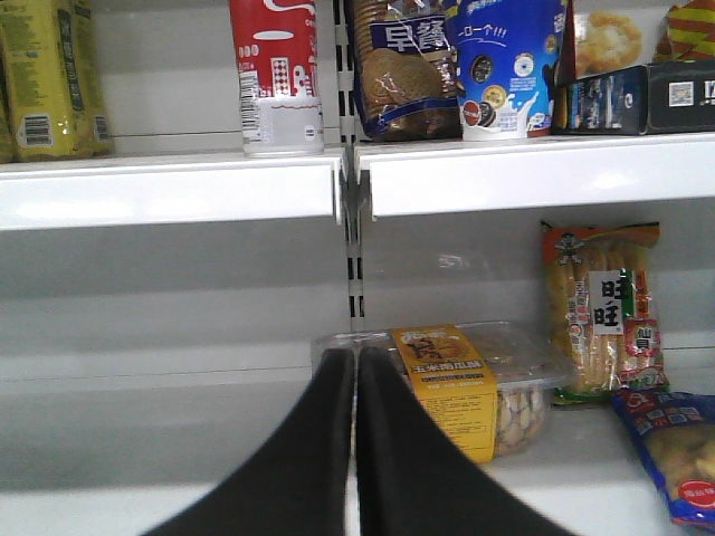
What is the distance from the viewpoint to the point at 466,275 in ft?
2.208

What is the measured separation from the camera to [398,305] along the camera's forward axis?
0.679 metres

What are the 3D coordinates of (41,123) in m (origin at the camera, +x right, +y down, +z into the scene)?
(-0.290, -0.119, 0.511)

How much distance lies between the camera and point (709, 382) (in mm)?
642

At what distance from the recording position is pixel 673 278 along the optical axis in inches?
26.48

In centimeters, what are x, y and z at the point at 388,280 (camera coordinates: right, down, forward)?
(3.8, 3.6, 67.3)

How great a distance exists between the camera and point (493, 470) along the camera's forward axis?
50.1 cm

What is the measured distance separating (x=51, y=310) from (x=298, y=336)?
0.985 feet

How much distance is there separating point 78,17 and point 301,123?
35.9 centimetres

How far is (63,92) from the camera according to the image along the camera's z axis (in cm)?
51.6

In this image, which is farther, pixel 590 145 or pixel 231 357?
pixel 231 357

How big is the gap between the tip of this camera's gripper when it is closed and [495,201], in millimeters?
213

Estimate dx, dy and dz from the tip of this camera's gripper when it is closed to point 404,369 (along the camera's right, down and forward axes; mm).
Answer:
(45, 81, 401)

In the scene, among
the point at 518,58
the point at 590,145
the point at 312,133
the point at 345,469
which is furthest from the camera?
the point at 518,58

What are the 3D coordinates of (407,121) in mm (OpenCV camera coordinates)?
(51, -132, 556)

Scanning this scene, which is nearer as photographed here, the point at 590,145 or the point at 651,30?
the point at 590,145

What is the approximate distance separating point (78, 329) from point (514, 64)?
1.909ft

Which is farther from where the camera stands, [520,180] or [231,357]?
[231,357]

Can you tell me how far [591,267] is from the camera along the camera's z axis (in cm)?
63.4

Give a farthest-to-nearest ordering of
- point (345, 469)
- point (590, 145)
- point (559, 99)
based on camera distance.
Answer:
point (559, 99) → point (590, 145) → point (345, 469)

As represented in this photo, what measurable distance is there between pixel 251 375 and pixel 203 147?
286 millimetres

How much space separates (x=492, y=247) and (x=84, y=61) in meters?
0.492

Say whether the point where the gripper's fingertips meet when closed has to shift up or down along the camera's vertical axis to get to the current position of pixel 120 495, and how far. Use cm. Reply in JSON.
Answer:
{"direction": "down", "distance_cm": 19.0}

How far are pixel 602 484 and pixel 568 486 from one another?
0.101 ft

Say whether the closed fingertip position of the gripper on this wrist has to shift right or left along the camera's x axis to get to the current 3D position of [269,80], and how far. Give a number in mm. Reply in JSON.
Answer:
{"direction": "left", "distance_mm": 54}

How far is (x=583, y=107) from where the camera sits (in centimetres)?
40.6

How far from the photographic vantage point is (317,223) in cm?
65.4
